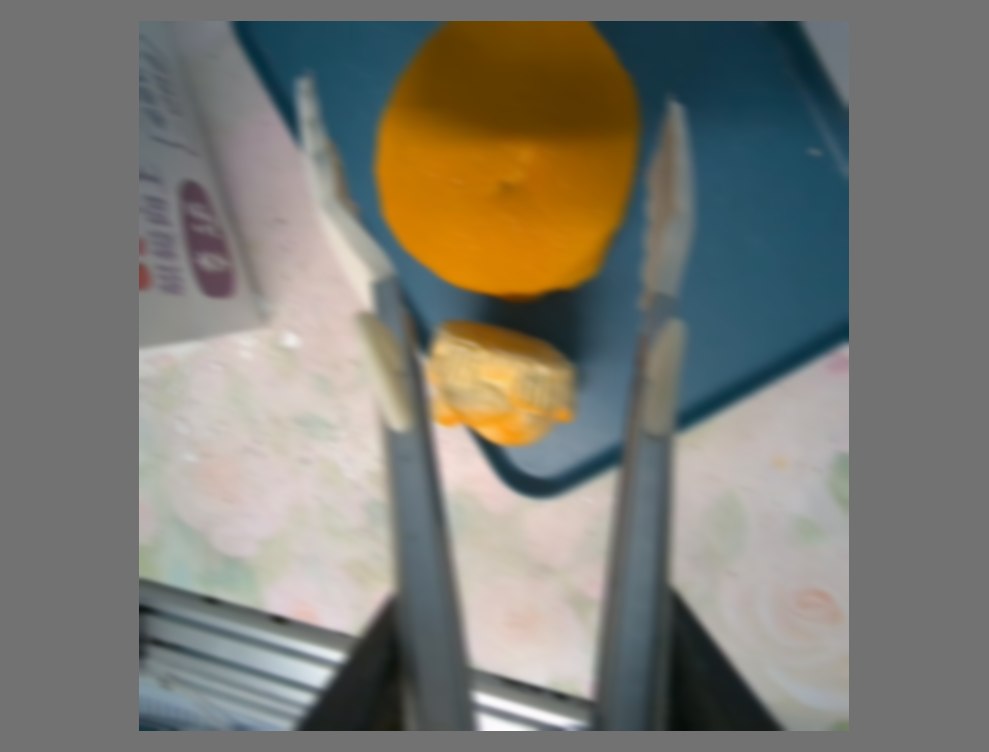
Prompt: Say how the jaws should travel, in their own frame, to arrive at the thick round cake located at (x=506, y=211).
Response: Left 0.006 metres; up 0.050 metres; forward 0.140 metres

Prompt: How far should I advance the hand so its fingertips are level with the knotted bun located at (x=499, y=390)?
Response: Around 0.128 metres

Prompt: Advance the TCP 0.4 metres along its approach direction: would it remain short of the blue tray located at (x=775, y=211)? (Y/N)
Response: N

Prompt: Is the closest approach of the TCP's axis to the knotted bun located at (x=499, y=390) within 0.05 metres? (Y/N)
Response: Y

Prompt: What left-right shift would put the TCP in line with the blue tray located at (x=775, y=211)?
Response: Right 0.144 metres

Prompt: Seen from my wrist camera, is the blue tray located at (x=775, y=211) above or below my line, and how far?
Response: Up 0.040 metres

